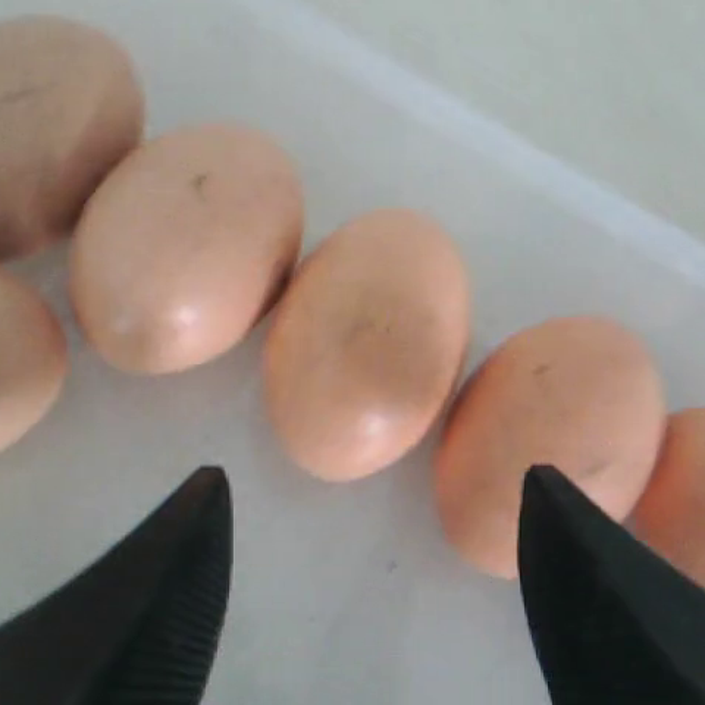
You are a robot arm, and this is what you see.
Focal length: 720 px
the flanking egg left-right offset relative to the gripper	Left by 1.5 inches
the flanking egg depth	5.5 inches
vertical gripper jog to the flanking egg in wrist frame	Up by 1.5 inches
